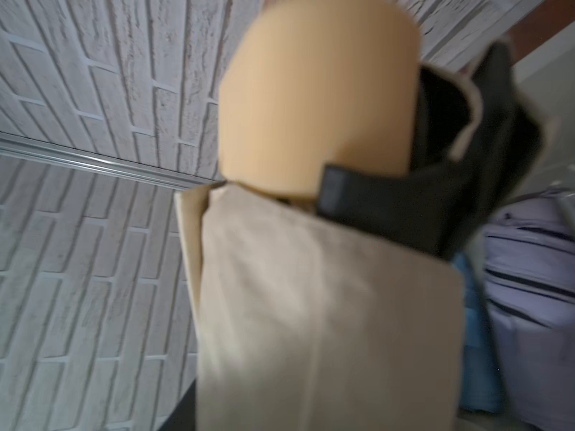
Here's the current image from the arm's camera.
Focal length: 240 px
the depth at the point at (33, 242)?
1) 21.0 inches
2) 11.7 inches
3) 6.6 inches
1
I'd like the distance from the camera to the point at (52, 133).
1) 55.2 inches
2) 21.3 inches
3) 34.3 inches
2
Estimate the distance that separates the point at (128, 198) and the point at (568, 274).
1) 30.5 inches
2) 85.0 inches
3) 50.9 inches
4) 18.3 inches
1
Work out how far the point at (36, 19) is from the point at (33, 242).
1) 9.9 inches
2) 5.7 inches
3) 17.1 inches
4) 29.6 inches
3
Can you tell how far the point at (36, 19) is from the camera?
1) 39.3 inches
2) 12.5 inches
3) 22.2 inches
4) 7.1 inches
2
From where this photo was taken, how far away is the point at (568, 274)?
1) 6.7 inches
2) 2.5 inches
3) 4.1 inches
1
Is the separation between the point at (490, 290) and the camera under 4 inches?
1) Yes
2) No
2
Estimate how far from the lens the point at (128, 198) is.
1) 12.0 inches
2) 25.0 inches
2
